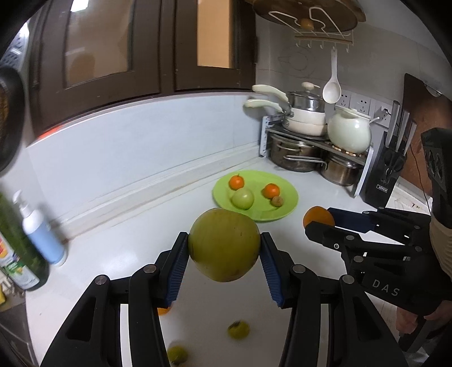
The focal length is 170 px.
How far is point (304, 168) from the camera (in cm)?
56.8
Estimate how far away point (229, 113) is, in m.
0.510
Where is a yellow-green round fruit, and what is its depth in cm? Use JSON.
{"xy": [223, 238], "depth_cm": 9.5}
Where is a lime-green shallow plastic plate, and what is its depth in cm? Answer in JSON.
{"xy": [262, 211], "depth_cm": 40.2}
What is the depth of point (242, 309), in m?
0.216
